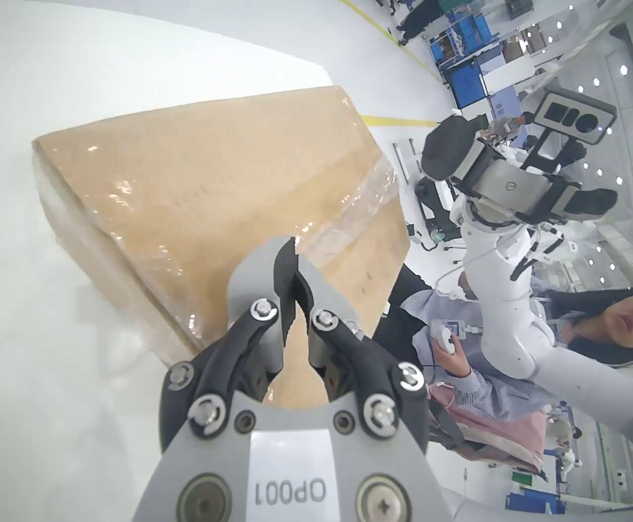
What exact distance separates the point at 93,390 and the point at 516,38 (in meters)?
8.18

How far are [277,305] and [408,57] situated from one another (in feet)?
18.79

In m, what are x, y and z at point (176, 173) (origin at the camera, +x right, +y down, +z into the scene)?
(-0.065, -0.044, 0.123)

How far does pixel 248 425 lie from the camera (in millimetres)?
60

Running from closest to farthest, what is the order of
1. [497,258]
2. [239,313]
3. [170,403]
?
[170,403], [239,313], [497,258]

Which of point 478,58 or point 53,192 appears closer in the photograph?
point 53,192

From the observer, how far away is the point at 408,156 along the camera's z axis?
3.00m

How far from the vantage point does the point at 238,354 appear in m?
0.07

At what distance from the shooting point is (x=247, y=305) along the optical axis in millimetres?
98

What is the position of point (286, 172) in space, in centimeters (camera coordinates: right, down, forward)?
(-1.1, -6.4, 18.0)

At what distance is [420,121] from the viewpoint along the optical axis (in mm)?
3747

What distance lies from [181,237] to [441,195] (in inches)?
128.59

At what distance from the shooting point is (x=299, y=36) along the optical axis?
1.77 metres

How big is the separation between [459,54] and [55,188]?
25.165 feet

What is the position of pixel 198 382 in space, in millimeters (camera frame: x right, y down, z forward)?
(-29, 36, 67)

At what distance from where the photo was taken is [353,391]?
0.216 feet

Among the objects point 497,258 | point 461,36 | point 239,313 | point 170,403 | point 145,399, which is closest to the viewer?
point 170,403

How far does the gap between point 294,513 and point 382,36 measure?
4.77m

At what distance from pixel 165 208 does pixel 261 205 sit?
0.06m

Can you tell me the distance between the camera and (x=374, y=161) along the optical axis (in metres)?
0.29

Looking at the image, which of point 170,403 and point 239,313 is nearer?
point 170,403

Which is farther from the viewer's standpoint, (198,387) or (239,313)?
(239,313)

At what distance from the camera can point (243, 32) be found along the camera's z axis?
1.35 meters
